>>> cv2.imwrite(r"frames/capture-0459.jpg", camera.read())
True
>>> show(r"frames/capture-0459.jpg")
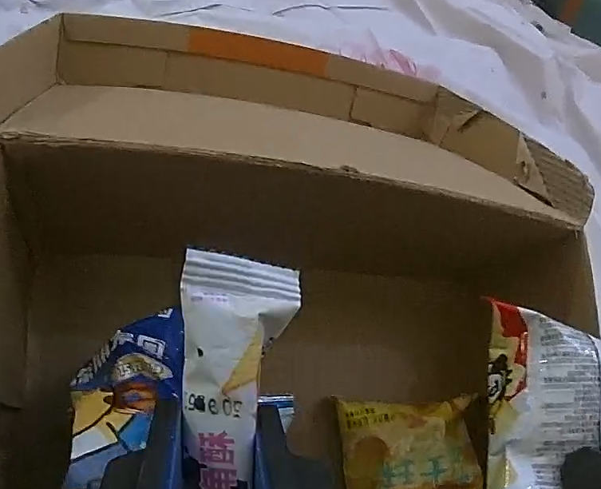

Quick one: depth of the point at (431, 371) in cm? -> 28.5
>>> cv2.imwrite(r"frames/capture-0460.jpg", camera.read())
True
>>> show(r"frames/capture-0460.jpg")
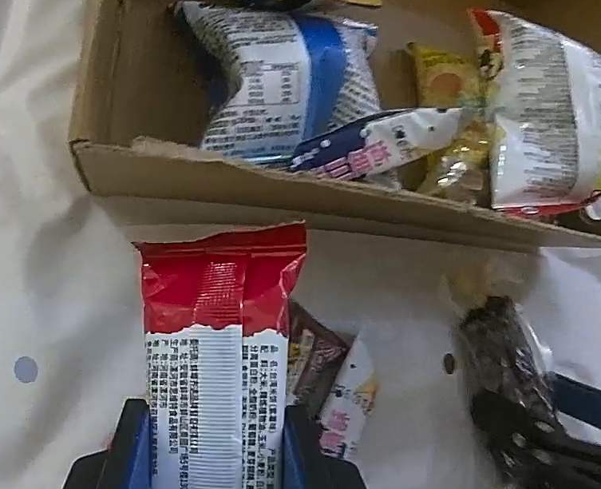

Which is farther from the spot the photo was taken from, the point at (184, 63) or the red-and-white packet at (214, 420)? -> point at (184, 63)
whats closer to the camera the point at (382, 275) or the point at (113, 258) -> point at (113, 258)
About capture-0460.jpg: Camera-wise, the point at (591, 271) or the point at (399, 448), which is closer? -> point at (399, 448)
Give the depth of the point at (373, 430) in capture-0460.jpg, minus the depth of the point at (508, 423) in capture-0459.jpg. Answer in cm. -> 4.1
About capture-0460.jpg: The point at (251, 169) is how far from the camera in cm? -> 12.6
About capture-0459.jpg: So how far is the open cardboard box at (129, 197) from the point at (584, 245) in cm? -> 22.9
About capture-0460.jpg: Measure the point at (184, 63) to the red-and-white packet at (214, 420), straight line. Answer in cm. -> 17.2
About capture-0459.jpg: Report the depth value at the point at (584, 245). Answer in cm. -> 23.7
